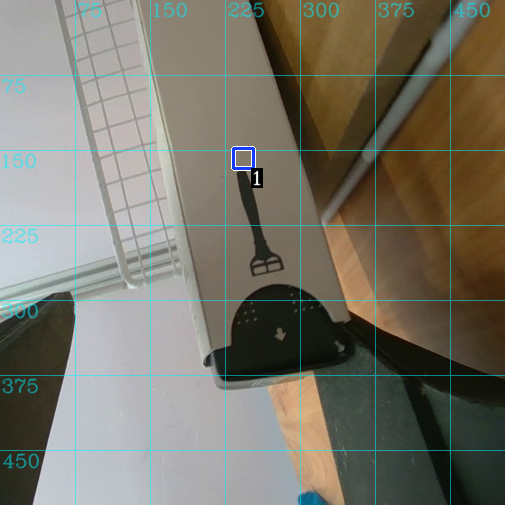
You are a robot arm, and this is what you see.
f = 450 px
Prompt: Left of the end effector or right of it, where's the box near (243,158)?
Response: For the box near (243,158), it's right.

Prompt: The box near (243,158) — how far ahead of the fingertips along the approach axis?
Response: The box near (243,158) is 0.015 m ahead.

